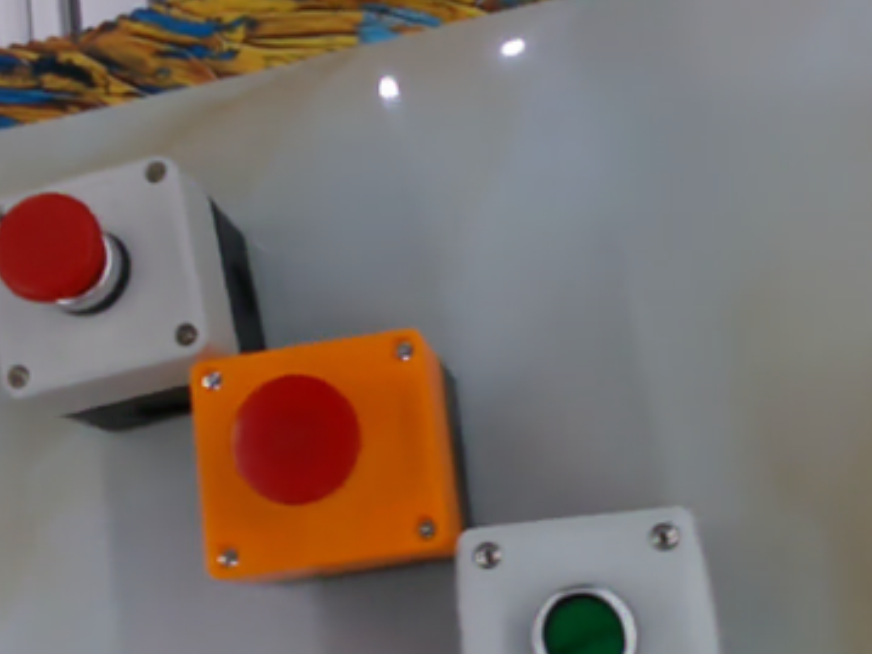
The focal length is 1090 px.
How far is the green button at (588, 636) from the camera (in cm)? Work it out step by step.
Real size ~ 2.3 cm
Opposite edges: (542, 636), (625, 636)
Size in pixels = 625 - 542 = 83 px
Distance from the camera = focal length * real size / size in pixels = 1090 * 2.3 / 83 = 30.2 cm
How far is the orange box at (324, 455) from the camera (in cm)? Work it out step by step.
Real size ~ 7.4 cm
Opposite edges: (309, 346), (342, 572)
Size in pixels = sqrt((342 - 309)**2 + (572 - 346)**2) = 228 px
Distance from the camera = focal length * real size / size in pixels = 1090 * 7.4 / 228 = 35.4 cm
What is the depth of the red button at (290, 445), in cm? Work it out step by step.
Real size ~ 3.9 cm
Opposite edges: (250, 486), (341, 395)
Size in pixels = sqrt((341 - 250)**2 + (486 - 395)**2) = 129 px
Distance from the camera = focal length * real size / size in pixels = 1090 * 3.9 / 129 = 33.0 cm
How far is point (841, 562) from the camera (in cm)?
38.3
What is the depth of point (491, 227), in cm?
42.5
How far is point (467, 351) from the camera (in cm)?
41.8
